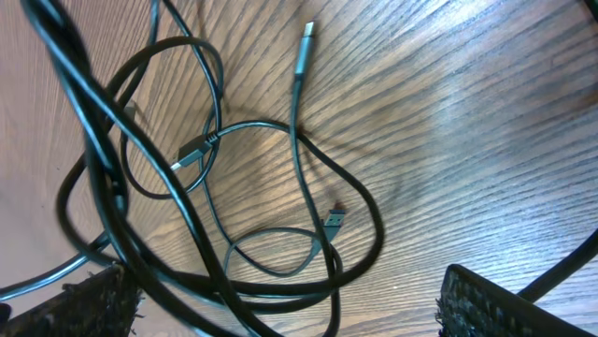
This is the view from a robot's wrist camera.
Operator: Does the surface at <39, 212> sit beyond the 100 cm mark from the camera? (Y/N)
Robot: N
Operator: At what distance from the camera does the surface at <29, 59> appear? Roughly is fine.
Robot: Looks like 0.38 m.
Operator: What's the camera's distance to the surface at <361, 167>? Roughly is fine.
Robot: It's roughly 0.19 m from the lens.
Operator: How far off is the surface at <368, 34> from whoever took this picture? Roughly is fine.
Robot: It's roughly 0.16 m from the lens.
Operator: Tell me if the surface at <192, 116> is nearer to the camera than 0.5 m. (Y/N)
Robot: Y
